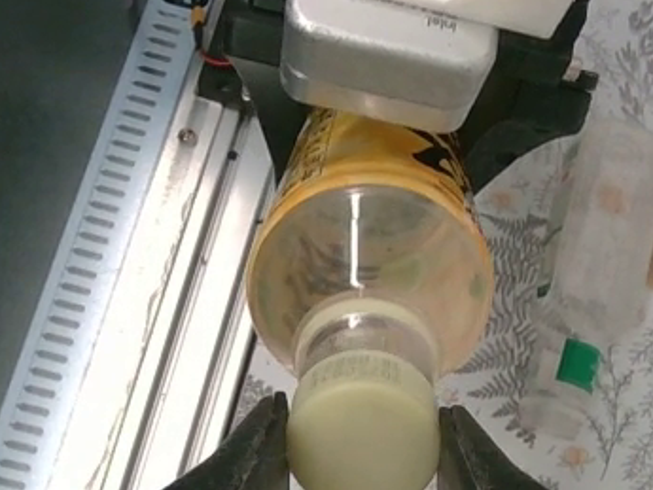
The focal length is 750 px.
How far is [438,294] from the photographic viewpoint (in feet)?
0.57

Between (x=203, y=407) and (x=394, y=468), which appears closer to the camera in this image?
(x=394, y=468)

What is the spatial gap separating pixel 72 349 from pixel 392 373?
368mm

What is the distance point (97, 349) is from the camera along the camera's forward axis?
18.12 inches

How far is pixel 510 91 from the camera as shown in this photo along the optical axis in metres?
0.21

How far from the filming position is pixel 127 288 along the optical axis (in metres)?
0.47

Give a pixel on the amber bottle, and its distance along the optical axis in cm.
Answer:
(370, 262), 17.1 cm

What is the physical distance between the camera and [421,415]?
5.13 inches

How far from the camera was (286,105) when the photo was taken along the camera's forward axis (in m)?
0.24

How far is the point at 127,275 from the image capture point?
0.48 metres

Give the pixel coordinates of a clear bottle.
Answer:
(600,271)

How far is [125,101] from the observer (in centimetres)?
51.0

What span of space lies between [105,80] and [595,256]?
34.7cm

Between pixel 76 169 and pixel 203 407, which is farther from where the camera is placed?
pixel 76 169

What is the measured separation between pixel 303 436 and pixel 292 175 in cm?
8.3

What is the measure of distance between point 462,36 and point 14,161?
410 millimetres

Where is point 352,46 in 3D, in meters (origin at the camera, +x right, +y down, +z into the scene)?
(0.005, -0.038, 0.147)

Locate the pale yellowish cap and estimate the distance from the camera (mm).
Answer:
(360, 456), 132 mm

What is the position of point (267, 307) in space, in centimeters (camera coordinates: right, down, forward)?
(-1.4, 1.6, 18.3)

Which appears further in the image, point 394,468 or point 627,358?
point 627,358
